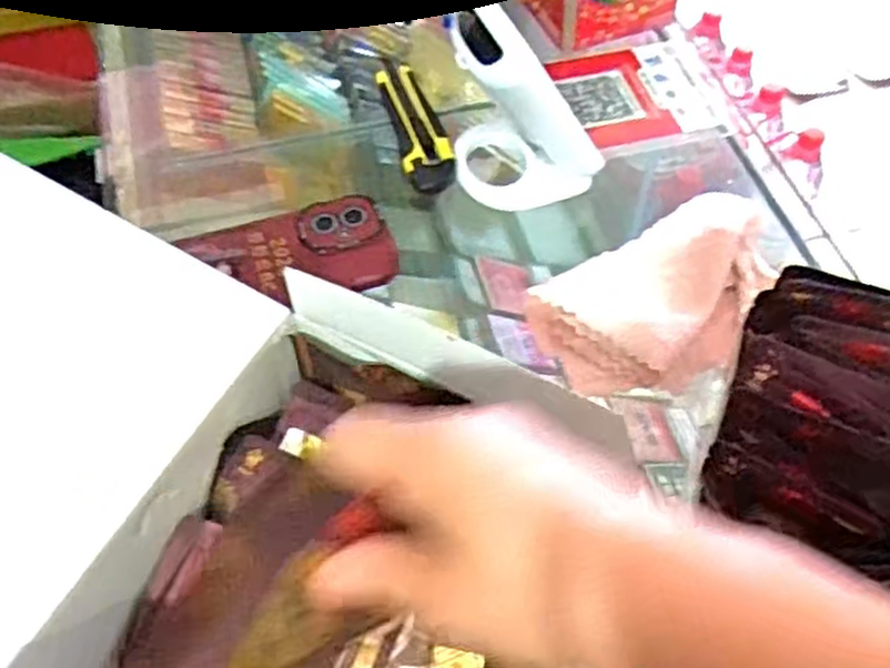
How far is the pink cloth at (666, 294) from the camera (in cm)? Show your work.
Edges: (534, 338), (763, 212)
True size parallel to the image plane ≈ 17.7 cm
Size in the image = √((763 - 534)² + (338 - 212)²) = 261 px
Focal length ≈ 830 px
Distance = focal length × true size / size in the image = 830 × 17.7 / 261 = 56.3 cm
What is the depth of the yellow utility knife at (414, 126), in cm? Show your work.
Edges: (393, 61), (432, 195)
True size parallel to the image plane ≈ 11.1 cm
Size in the image = √((432 - 393)² + (195 - 61)²) = 140 px
Distance = focal length × true size / size in the image = 830 × 11.1 / 140 = 65.8 cm
